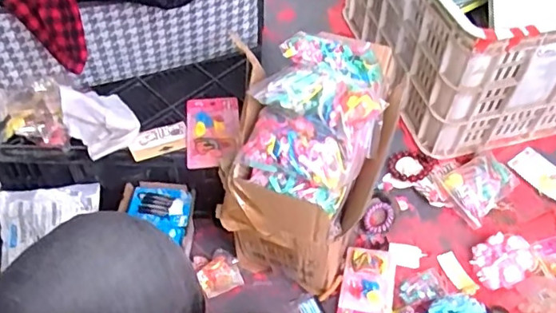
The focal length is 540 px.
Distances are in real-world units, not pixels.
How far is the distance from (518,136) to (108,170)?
77.5cm

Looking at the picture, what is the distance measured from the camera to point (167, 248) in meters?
0.394

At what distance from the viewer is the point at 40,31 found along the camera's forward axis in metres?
0.709

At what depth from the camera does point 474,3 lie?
932 millimetres

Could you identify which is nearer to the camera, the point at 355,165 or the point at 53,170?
the point at 355,165

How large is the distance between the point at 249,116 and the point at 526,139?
64.3 centimetres

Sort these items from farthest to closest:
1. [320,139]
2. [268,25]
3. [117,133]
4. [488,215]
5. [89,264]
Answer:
1. [268,25]
2. [488,215]
3. [117,133]
4. [320,139]
5. [89,264]

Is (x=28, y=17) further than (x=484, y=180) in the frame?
No

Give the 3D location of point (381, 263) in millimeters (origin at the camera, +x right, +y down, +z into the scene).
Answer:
(166, 172, 864)

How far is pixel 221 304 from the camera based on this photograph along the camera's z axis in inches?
34.83

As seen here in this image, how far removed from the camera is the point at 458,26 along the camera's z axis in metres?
0.827

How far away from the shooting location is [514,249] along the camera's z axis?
0.879 meters

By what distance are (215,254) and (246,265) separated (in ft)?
0.191

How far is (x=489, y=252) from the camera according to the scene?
89.0 centimetres

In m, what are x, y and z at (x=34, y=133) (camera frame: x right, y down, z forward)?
(-0.349, -0.033, 0.776)

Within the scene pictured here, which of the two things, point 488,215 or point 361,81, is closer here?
point 361,81

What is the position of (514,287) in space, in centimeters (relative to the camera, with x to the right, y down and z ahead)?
(37.4, 20.7, 85.6)

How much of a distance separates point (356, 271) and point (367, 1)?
59.9cm

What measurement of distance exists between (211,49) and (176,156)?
0.208 metres

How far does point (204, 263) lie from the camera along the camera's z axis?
881mm

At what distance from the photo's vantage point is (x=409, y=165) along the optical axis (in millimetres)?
1019

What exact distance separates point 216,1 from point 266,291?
0.462m

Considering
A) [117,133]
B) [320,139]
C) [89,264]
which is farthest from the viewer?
[117,133]
